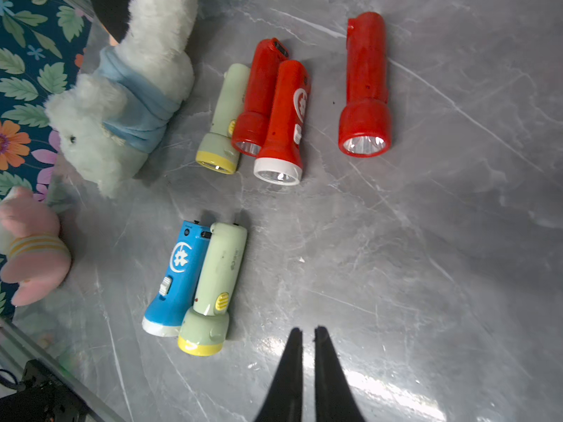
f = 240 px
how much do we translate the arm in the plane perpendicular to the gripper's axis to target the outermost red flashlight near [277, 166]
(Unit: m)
0.024 m to the left, then 0.021 m up
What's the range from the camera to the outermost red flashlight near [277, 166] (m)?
about 0.218 m
